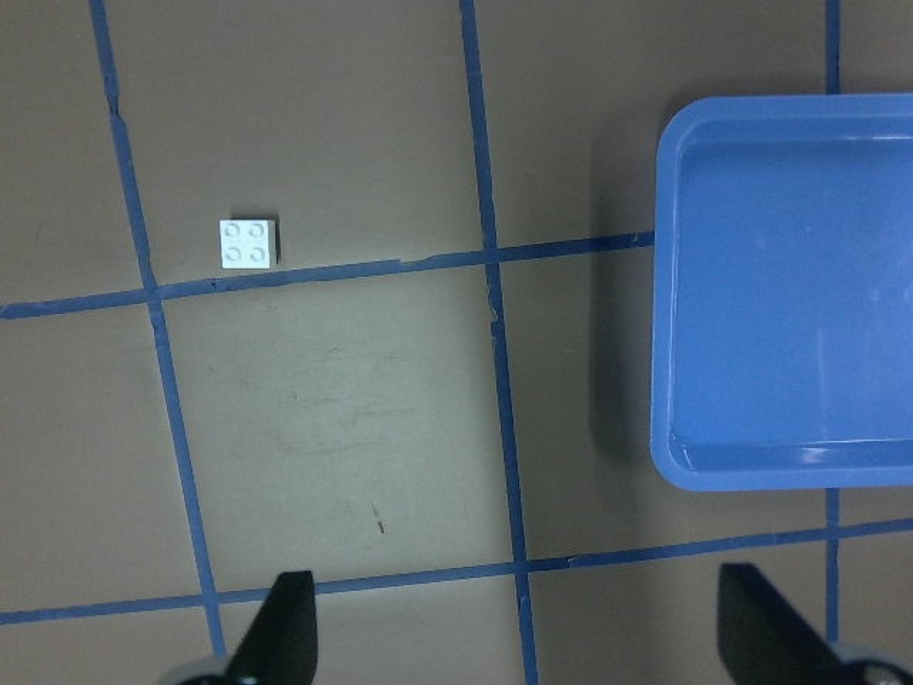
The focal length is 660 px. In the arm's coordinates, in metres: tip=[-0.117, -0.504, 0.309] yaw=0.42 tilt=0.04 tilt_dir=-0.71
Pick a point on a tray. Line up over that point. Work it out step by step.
Tray: pixel (785, 274)
Where the gripper would land: (473, 360)
Gap right in the picture ≈ 0.221 m
Gap up in the picture ≈ 0.056 m
Picture right, in the arm's axes = (cos(yaw), sin(yaw)) = (cos(0.42), sin(0.42)) = (0.913, 0.408)
Picture up, in the arm's axes = (-sin(yaw), cos(yaw)) = (-0.408, 0.913)
Move = gap right × picture right + gap up × picture up = 0.221 × (0.913, 0.408) + 0.056 × (-0.408, 0.913) = (0.179, 0.141) m
Goal = tip + move = (-0.117, -0.504) + (0.179, 0.141) = (0.062, -0.363) m
Distance to move = √(0.179² + 0.141²) = 0.228 m
Lined up to begin with (within 0.02 m)? 0.228 ≥ 0.02, so no
